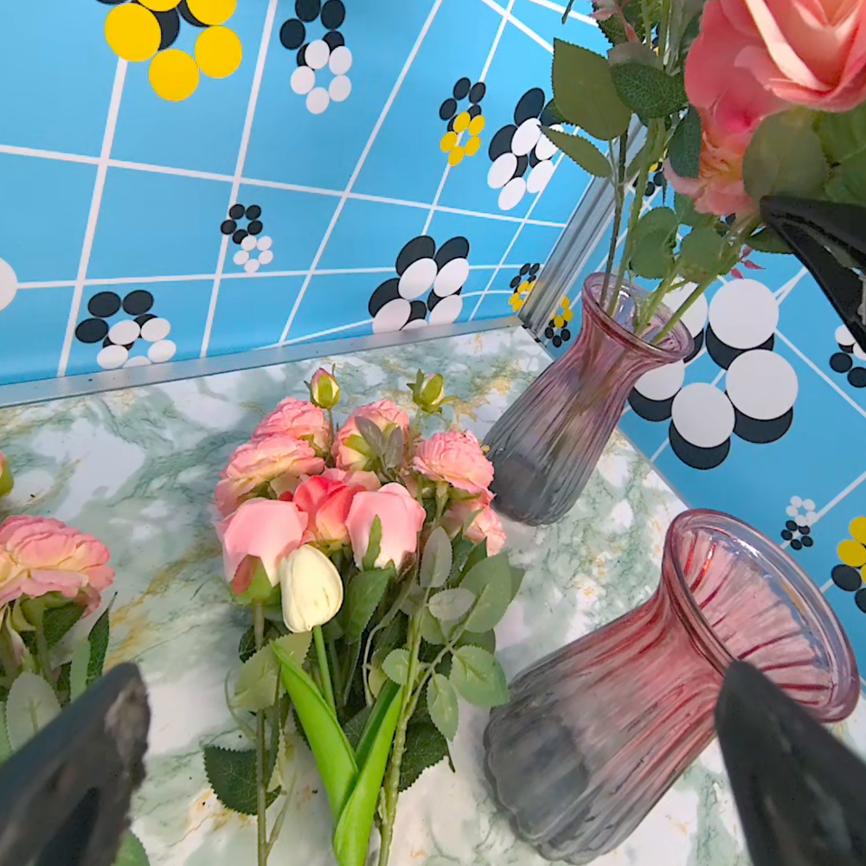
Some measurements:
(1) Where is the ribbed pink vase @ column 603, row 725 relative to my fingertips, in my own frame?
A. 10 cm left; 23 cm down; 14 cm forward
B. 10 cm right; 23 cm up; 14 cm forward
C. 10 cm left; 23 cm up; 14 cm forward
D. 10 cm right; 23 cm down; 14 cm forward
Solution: D
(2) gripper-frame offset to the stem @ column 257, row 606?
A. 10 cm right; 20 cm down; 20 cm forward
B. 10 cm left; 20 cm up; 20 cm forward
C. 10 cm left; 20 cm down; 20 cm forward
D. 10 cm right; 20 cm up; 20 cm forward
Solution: C
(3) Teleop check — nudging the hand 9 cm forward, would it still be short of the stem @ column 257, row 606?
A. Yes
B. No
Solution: A
